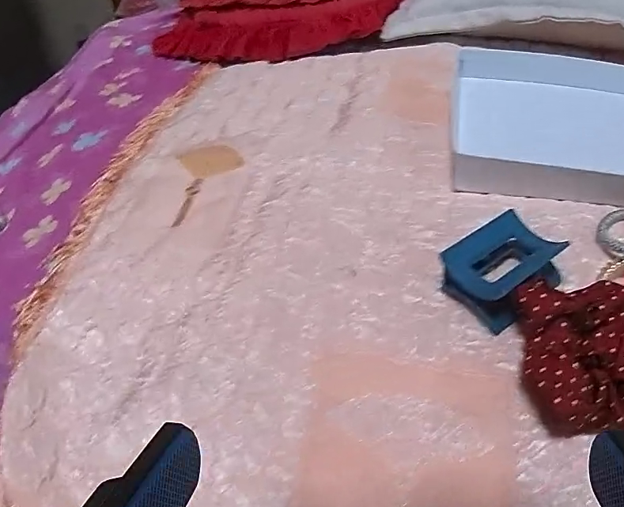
I'm trying to figure out if the spot at <418, 346> or the spot at <591, 334> is closer to the camera. Which?
Options: the spot at <591, 334> | the spot at <418, 346>
the spot at <591, 334>
I'm trying to figure out if the spot at <264, 191> or the spot at <587, 382> is closer to the camera. Which?
Options: the spot at <587, 382> | the spot at <264, 191>
the spot at <587, 382>
I'm trying to figure out if the spot at <538, 346> or the spot at <550, 153> is closer to the camera. Which?
Options: the spot at <538, 346> | the spot at <550, 153>
the spot at <538, 346>
What's the distance from my viewpoint to the spot at <170, 277>?
Options: 0.32 m | 0.60 m
0.32 m
Compute the norm of the vector from the spot at <538, 346> to the spot at <591, 334>.
Options: 0.03 m | 0.01 m
0.03 m
